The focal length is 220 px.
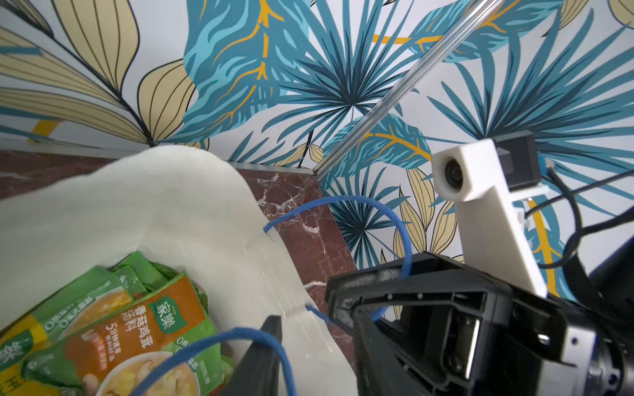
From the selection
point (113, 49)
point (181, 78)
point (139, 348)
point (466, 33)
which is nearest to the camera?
point (139, 348)

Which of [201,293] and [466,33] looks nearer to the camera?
[201,293]

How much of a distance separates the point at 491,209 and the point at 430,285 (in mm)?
55

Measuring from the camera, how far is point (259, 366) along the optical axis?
6.5 cm

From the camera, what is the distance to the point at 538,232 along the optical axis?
48.3 centimetres

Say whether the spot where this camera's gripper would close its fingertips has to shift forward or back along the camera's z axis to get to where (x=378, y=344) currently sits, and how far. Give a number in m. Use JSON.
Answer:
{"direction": "back", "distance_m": 0.022}

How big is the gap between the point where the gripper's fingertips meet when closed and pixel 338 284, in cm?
4.6

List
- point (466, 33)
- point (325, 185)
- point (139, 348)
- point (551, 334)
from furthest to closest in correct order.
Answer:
point (325, 185), point (466, 33), point (139, 348), point (551, 334)

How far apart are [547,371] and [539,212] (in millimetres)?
551

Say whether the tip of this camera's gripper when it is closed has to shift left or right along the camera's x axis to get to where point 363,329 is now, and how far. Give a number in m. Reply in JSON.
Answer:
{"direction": "right", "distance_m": 0.017}

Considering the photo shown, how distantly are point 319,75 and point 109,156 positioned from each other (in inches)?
17.65

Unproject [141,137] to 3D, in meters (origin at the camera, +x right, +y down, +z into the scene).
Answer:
(-0.347, -0.111, 0.438)

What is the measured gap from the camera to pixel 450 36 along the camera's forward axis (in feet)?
1.869

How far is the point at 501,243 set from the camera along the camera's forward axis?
0.409 ft

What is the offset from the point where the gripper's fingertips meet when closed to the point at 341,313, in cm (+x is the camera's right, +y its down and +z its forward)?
(1.4, 1.0, 2.8)

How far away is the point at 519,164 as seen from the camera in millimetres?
121

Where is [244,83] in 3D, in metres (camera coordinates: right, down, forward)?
(-0.144, -0.215, 0.445)

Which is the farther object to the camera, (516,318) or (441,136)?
(441,136)

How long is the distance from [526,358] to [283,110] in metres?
0.558

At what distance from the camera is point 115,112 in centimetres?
37.9

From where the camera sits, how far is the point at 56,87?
31.6 cm

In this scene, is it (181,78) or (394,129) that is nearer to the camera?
(181,78)

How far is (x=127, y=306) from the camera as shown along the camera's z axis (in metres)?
0.252

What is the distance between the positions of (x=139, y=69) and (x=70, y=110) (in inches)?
4.91

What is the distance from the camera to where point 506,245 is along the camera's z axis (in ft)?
0.399

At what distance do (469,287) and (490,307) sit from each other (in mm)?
12

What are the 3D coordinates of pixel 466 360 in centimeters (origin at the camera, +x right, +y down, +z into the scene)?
(7.5, 7.6, 11.0)
